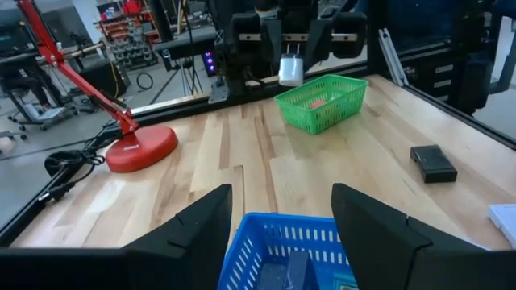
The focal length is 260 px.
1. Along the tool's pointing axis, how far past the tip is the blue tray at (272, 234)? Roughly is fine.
5 inches
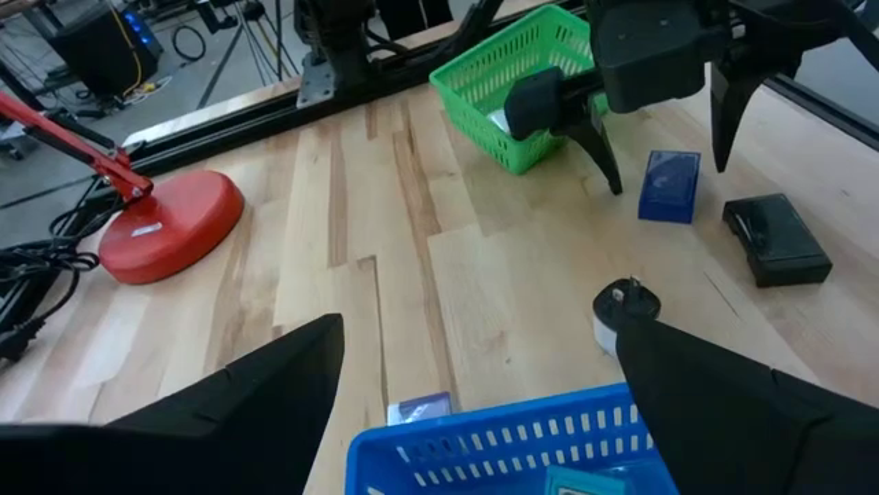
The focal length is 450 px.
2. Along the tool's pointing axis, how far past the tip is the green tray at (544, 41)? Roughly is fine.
15 inches
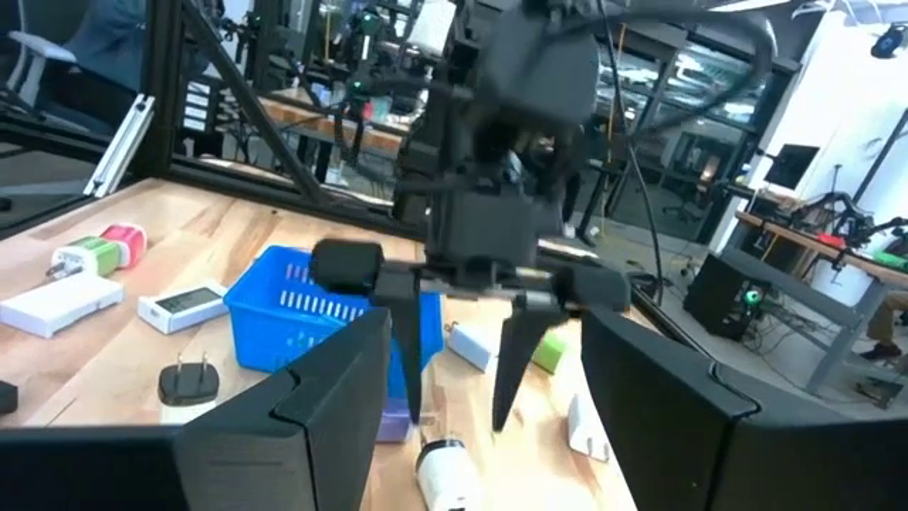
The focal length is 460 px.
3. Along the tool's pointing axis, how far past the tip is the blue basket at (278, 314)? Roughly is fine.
7 inches
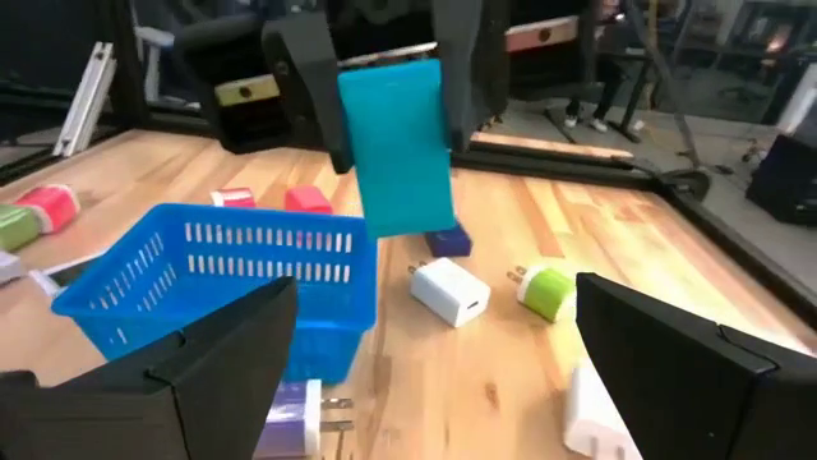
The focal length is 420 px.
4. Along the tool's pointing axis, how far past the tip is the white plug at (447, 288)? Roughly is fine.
6 inches
